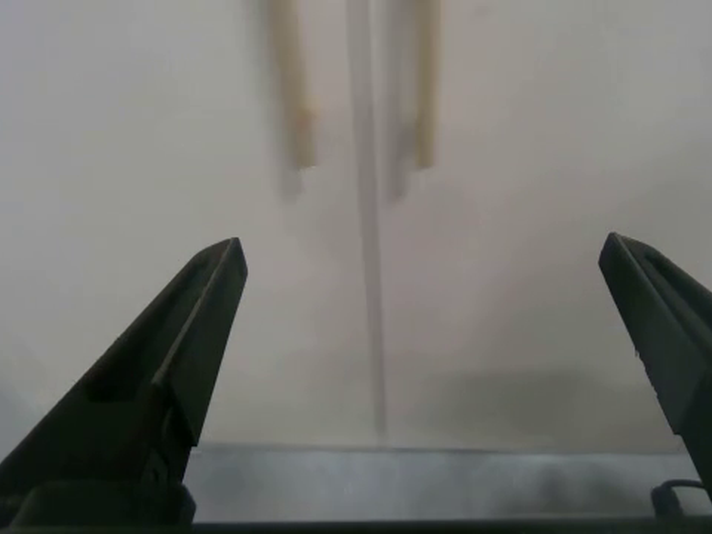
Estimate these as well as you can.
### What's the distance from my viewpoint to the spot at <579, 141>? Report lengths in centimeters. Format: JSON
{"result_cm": 29.7}

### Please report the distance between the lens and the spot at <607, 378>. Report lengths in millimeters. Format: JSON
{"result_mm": 477}

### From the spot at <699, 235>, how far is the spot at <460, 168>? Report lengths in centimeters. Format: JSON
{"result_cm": 19.4}

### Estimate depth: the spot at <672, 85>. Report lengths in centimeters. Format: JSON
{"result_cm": 26.7}

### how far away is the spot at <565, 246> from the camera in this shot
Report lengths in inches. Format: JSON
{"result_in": 14.1}

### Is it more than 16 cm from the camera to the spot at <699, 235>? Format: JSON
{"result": true}

